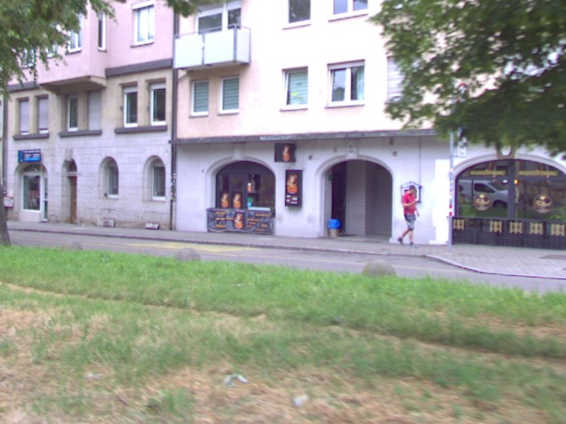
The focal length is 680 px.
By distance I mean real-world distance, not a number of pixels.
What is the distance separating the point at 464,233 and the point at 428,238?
3.31 ft

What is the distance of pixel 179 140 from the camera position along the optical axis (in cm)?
2542

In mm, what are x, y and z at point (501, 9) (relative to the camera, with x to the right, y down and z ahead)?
(1793, -1624, 5640)

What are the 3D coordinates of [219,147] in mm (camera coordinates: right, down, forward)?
(-2378, -2339, 25011)

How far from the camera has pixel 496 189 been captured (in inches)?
897

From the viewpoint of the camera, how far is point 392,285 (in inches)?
314

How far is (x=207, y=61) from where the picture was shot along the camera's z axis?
79.0 feet

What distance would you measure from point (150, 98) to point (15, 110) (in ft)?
33.8

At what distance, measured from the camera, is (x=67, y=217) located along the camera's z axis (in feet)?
105

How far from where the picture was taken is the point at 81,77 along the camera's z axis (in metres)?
29.8

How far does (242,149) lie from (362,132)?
5.33 m

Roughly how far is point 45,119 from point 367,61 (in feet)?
61.4

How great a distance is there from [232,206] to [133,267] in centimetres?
1526

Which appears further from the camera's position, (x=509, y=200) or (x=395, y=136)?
(x=395, y=136)

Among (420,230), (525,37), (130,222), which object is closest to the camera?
(525,37)

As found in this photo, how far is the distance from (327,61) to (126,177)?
11.0 metres

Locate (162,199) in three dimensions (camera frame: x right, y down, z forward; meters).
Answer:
(-4.97, -0.52, 27.65)

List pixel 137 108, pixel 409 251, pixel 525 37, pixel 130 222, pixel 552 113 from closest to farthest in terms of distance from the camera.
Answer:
pixel 552 113
pixel 525 37
pixel 409 251
pixel 130 222
pixel 137 108

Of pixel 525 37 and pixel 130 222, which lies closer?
pixel 525 37

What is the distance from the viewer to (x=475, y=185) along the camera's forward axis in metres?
23.4

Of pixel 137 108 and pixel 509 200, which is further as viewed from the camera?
pixel 137 108

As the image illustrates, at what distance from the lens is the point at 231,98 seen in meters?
24.8

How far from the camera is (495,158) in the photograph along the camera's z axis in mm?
18740
